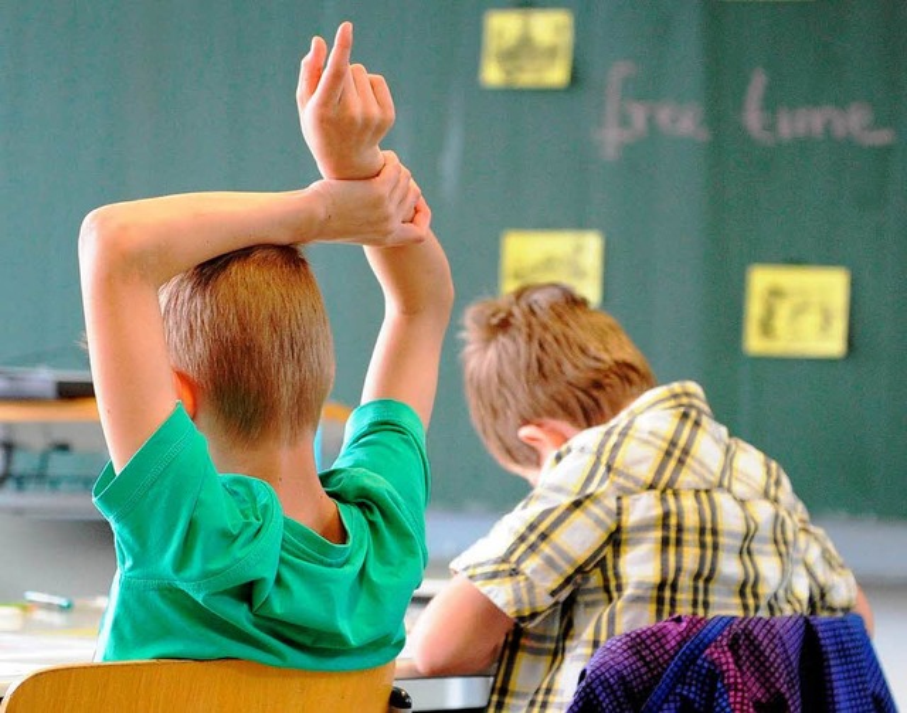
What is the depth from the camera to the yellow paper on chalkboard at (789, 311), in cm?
496.9
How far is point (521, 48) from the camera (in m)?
5.02
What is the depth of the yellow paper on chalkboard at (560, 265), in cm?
500.4
